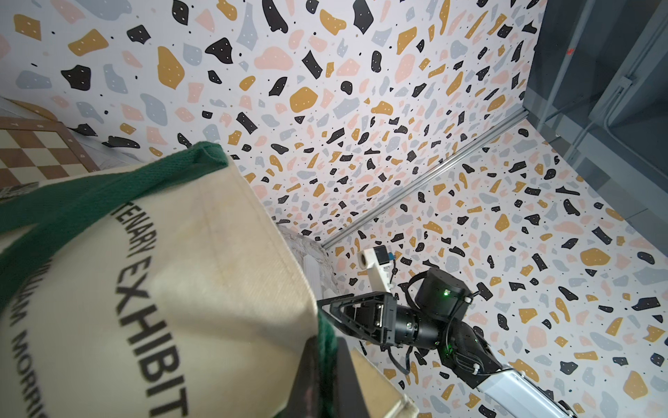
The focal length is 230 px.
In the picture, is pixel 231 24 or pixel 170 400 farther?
pixel 231 24

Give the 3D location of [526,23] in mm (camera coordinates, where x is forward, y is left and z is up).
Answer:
(599, -501, 463)

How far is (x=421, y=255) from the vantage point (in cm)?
93.8

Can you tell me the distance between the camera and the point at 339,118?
60.5cm

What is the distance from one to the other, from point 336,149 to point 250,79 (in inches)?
11.77

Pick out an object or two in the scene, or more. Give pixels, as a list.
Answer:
- wooden chessboard (35, 152)

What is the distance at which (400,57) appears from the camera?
53.5 centimetres

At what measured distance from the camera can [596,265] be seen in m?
0.722

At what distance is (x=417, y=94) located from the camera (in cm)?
64.0

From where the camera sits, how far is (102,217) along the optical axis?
0.147 meters

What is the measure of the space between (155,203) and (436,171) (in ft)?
3.293

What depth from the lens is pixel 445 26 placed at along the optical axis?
1.707ft

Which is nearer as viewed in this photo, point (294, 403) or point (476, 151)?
point (294, 403)

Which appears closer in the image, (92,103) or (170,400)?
(170,400)

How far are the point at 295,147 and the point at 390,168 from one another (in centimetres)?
39.7

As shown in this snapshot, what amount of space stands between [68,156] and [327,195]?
0.626m

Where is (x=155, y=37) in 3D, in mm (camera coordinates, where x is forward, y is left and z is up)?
(353, 263, 254)

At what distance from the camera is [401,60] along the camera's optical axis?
543 mm
